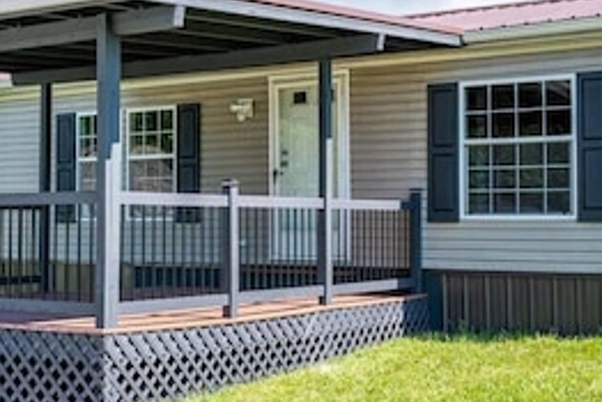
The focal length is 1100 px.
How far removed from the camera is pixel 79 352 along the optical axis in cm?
695

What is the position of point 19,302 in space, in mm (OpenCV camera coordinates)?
(-1927, 691, 7434)

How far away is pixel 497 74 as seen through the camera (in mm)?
10006

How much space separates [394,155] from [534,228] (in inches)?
61.1

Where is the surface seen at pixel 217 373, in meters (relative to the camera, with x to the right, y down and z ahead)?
(-0.59, 1.19, 7.63)

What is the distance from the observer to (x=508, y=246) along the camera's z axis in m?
9.95

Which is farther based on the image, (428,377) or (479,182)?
(479,182)

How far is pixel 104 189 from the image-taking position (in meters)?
6.97

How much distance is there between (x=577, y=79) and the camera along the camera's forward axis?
9619 millimetres

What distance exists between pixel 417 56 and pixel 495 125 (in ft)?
3.17

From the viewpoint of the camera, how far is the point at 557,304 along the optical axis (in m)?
9.75

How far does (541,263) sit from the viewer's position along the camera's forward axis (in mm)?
9811

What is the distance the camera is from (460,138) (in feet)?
33.3

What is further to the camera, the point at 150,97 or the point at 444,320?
the point at 150,97

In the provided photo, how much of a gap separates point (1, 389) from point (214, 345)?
1466mm

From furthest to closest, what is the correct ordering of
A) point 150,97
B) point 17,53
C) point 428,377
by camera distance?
point 150,97, point 17,53, point 428,377

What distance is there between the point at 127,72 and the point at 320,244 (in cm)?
249

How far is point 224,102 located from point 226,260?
4.19m

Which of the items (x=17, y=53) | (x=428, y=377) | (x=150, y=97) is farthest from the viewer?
(x=150, y=97)

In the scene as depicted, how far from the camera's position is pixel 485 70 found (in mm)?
10054

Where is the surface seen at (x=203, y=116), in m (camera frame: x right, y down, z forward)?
(-1.07, -0.93, 11.93)

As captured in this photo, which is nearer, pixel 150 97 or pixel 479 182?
pixel 479 182

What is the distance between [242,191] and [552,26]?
12.8 feet
